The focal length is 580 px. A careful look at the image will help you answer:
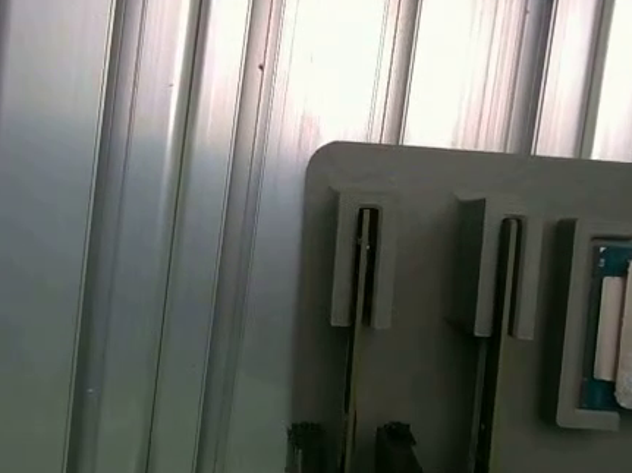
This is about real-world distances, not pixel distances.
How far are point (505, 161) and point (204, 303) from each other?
0.098 metres

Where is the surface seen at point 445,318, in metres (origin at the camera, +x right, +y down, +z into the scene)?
(0.037, 0.024, 0.166)

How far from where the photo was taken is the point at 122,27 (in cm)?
17.3

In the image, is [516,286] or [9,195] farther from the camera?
[9,195]

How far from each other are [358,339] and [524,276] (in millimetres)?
44

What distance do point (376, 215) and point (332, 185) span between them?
26 millimetres

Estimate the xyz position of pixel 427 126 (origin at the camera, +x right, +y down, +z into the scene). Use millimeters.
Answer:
(33, -32, 172)

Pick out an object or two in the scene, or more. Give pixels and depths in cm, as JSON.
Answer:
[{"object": "grey holder", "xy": [420, 198], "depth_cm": 16.7}, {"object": "ram", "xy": [354, 353], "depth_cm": 15.0}]

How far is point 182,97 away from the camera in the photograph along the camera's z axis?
0.568 ft

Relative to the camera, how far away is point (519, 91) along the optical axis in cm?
17.4

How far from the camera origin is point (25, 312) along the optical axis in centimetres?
17.2

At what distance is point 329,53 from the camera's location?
0.173 meters

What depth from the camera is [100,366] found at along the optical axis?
6.79 inches

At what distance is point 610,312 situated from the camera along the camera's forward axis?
15.4 centimetres

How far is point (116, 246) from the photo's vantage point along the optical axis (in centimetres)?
17.3

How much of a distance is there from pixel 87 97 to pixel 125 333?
7.1cm

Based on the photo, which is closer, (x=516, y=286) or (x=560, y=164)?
(x=516, y=286)
